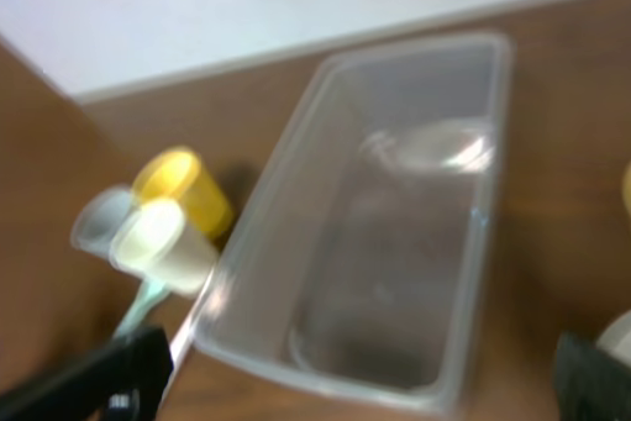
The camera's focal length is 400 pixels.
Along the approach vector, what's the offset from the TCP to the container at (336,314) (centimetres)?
21.5 centimetres
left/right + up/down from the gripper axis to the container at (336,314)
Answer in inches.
left by 0.7 inches; down by 6.2 inches
